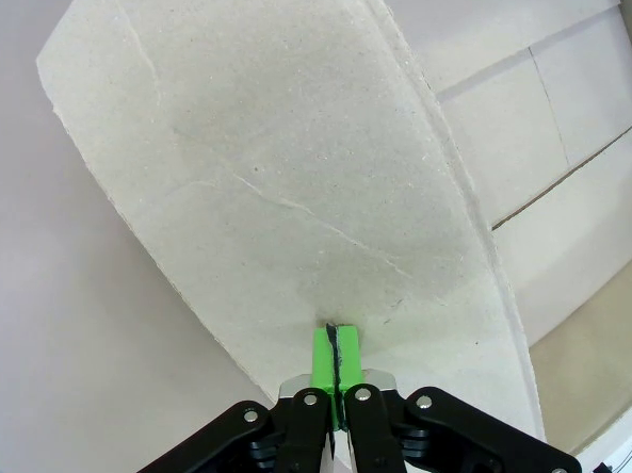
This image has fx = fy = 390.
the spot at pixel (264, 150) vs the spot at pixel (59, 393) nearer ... spot at pixel (264, 150)
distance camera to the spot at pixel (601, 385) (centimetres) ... 21.3
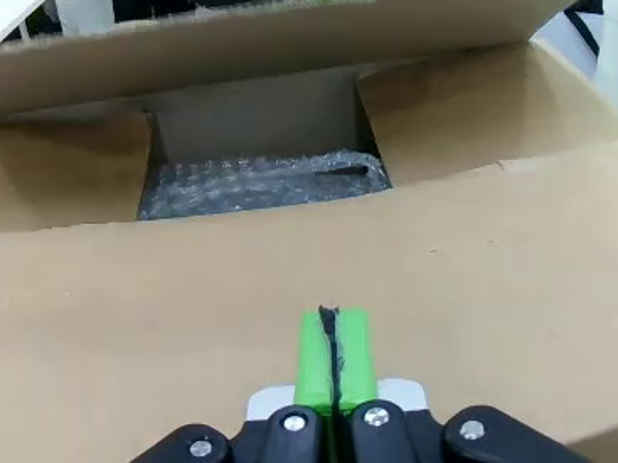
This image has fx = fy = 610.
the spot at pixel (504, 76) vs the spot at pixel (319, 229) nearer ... spot at pixel (319, 229)
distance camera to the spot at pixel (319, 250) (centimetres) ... 21.1
